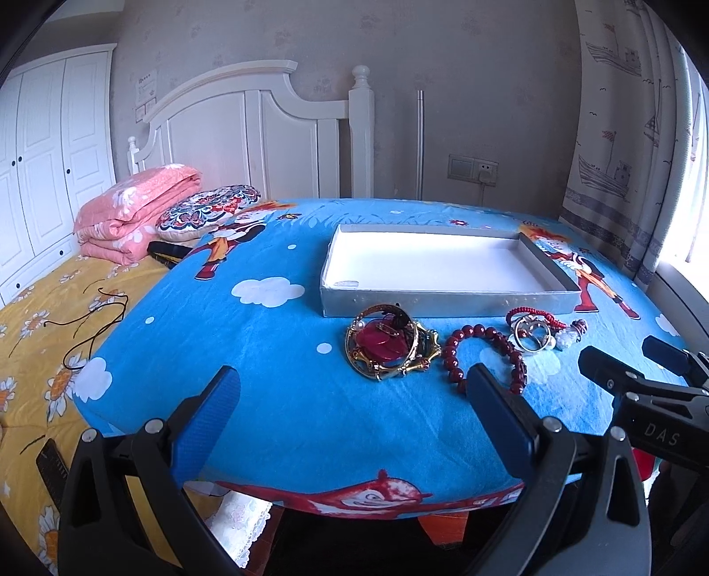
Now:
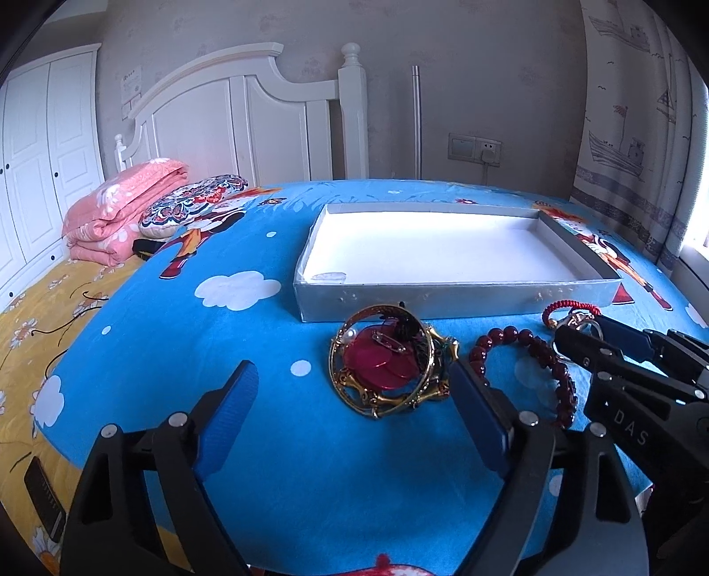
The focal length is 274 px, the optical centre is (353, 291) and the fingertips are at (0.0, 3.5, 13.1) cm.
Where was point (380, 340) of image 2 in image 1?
[382, 328]
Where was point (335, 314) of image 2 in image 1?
[349, 311]
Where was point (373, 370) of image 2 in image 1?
[376, 347]
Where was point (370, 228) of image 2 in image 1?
[375, 245]
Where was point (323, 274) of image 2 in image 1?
[342, 282]
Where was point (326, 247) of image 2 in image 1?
[341, 260]
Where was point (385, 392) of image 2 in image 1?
[384, 363]
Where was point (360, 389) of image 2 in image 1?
[367, 361]
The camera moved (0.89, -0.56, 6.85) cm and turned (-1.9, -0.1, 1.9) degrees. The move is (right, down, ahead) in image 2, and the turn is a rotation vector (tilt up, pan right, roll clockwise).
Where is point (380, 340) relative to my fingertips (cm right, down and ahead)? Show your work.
In image 1: (382, 328)
Lens distortion: small
Without the rotation = (382, 328) rotated by (1.9, 0.1, -1.9) degrees = (383, 318)
Parallax in y = 318 - 340 = -22 px
Pixels from centre = 318 - 291 = 27 px
Depth = (focal length · move down - pixels from centre · move ahead) / parallax = (274 · (-0.56) - 27 · 6.85) / (-22) = (-153.44 - 184.95) / (-22) = -338.39 / (-22) = 15.4 cm
Right of the camera = (x - centre x) · depth / focal length = (380 - 353) · 15.4 / 274 = 1.5 cm
Down from the camera = (y - centre y) · depth / focal length = (340 - 291) · 15.4 / 274 = 2.8 cm
Offset = (right, down, depth) - fingertips = (1.5, 2.8, 15.4) - (0.0, 3.5, 13.1) = (1.5, -0.7, 2.3) cm
Would closing now pinch that exact spot? no
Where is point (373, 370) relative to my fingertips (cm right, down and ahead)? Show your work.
In image 1: (376, 347)
Lens distortion: small
Without the rotation = (376, 347) rotated by (1.9, 0.1, -1.9) degrees = (378, 337)
Parallax in y = 337 - 370 = -33 px
Pixels from centre = 337 - 291 = 46 px
Depth = (focal length · move down - pixels from centre · move ahead) / parallax = (274 · (-0.56) - 46 · 6.85) / (-33) = (-153.44 - 315.1) / (-33) = -468.54 / (-33) = 14.2 cm
Right of the camera = (x - centre x) · depth / focal length = (373 - 353) · 14.2 / 274 = 1.0 cm
Down from the camera = (y - centre y) · depth / focal length = (370 - 291) · 14.2 / 274 = 4.1 cm
Offset = (right, down, depth) - fingertips = (1.0, 4.1, 14.2) - (0.0, 3.5, 13.1) = (1.0, 0.6, 1.1) cm
Would closing now pinch that exact spot? maybe
